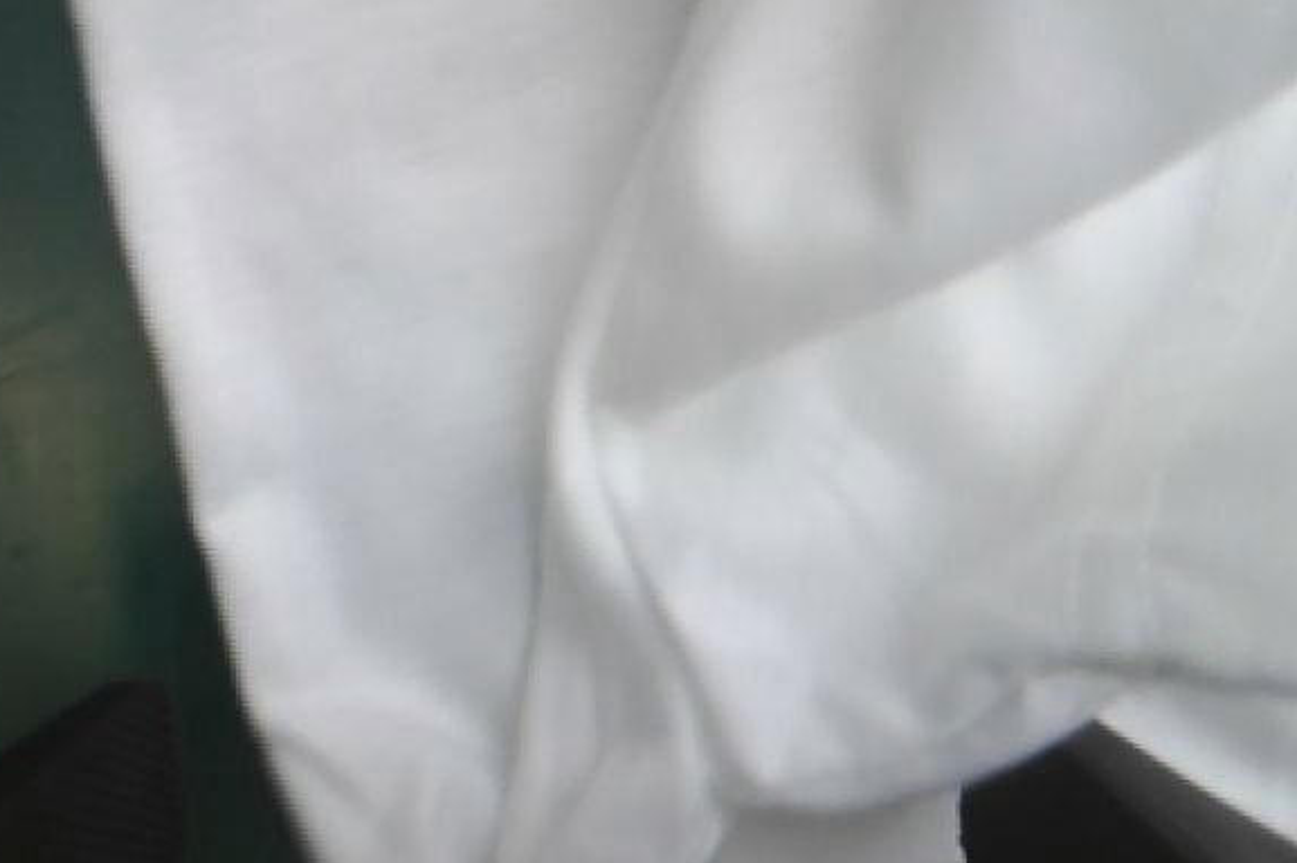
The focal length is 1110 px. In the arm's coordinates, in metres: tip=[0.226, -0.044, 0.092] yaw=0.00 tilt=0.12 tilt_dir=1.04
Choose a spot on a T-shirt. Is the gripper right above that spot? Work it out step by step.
T-shirt: at (758, 430)
Spot straight below the gripper: (582, 753)
Gap right in the picture ≈ 0.019 m
Gap up in the picture ≈ 0.035 m
Picture right, in the arm's axes = (cos(yaw), sin(yaw)) = (cos(0.00), sin(0.00)) = (1.000, 0.000)
Picture up, in the arm's axes = (-sin(yaw), cos(yaw)) = (0.000, 1.000)
Move = gap right × picture right + gap up × picture up = 0.019 × (1.000, 0.000) + 0.035 × (0.000, 1.000) = (0.019, 0.035) m
New position = tip + move = (0.226, -0.044) + (0.019, 0.035) = (0.245, -0.009) m
Length of the move = √(0.019² + 0.035²) = 0.040 m
Lined up (within 0.02 m)? 0.040 ≥ 0.02, so no
